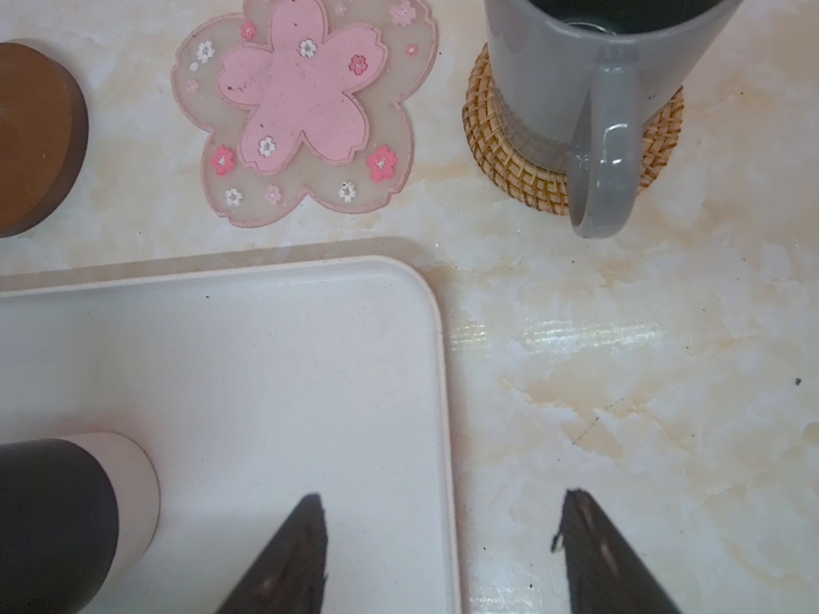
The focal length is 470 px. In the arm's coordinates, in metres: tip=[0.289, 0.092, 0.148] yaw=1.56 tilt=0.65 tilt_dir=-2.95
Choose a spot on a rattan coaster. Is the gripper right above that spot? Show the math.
Rattan coaster: pixel (498, 140)
Going straight down, the gripper lands at: (479, 413)
Offset right in the picture ≈ 0.013 m
Offset up in the picture ≈ 0.126 m
Picture right, in the arm's axes = (cos(yaw), sin(yaw)) = (cos(1.56), sin(1.56)) = (0.011, 1.000)
Picture up, in the arm's axes = (-sin(yaw), cos(yaw)) = (-1.000, 0.011)
Move = offset right × picture right + offset up × picture up = 0.013 × (0.011, 1.000) + 0.126 × (-1.000, 0.011) = (-0.126, 0.014) m
Target = tip + move = (0.289, 0.092) + (-0.126, 0.014) = (0.163, 0.106) m
Length of the move = √((-0.126)² + 0.014²) = 0.127 m
Lined up (within 0.02 m)? 0.127 ≥ 0.02, so no
